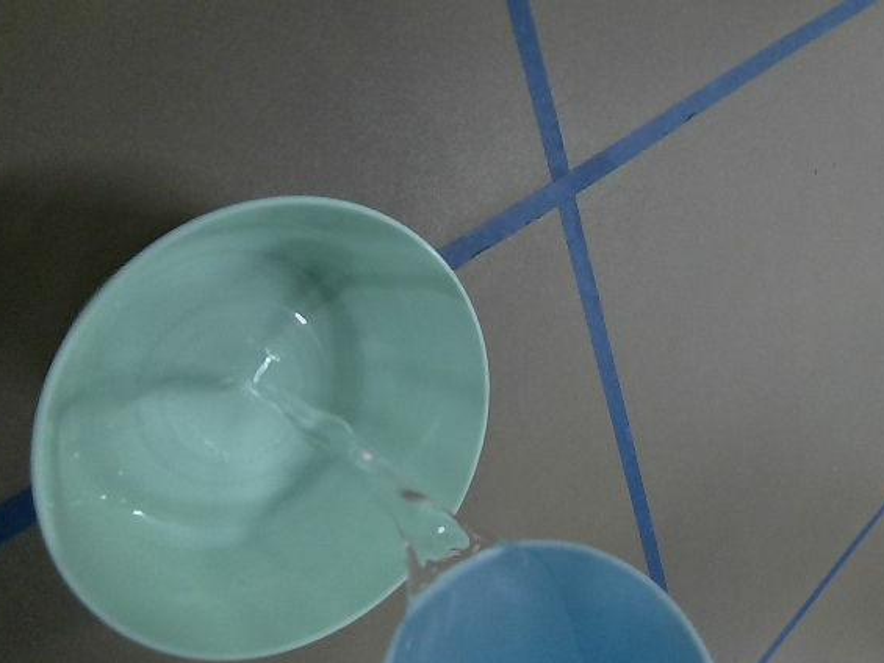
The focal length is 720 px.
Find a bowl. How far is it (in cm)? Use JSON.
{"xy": [218, 538], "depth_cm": 21.4}
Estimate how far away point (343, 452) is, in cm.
23.6
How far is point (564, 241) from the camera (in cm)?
28.9
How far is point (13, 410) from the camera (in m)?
0.18
